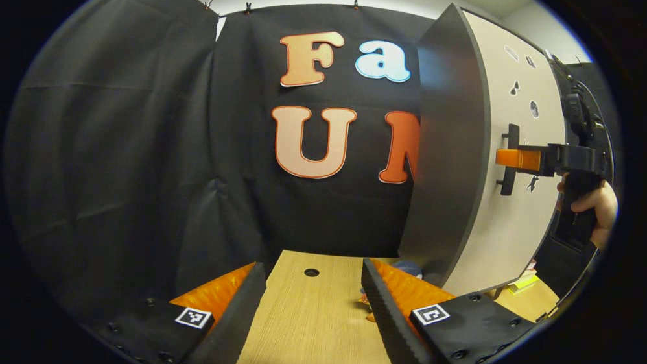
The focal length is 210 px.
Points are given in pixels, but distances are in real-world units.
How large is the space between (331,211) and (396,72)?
717mm

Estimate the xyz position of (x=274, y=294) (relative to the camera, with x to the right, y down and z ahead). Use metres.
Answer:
(-0.153, 0.417, 0.573)

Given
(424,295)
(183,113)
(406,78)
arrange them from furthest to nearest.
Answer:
(406,78) → (183,113) → (424,295)

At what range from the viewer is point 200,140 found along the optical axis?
0.697 m

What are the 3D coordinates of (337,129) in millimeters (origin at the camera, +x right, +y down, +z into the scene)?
(54, -228, 780)

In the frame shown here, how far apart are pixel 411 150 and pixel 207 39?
103.9 cm

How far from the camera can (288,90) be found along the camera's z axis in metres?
0.766

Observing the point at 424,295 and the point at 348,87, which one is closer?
the point at 424,295

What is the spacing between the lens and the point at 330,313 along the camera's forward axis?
0.513 m

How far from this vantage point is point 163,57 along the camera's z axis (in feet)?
1.437

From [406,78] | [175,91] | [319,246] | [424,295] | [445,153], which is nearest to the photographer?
[424,295]

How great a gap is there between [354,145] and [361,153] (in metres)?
0.045

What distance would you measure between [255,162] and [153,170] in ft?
1.432

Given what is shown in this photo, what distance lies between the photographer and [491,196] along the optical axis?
0.310 meters

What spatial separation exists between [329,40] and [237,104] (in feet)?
1.695

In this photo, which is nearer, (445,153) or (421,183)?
(445,153)

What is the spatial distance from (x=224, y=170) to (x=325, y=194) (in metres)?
0.432

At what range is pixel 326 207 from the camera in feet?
2.796

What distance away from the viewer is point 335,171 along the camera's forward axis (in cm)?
82.1

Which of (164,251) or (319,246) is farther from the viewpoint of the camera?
(319,246)

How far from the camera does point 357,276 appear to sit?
0.726 meters

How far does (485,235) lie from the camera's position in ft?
1.091

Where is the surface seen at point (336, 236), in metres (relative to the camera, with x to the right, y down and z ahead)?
(0.059, 0.270, 0.888)
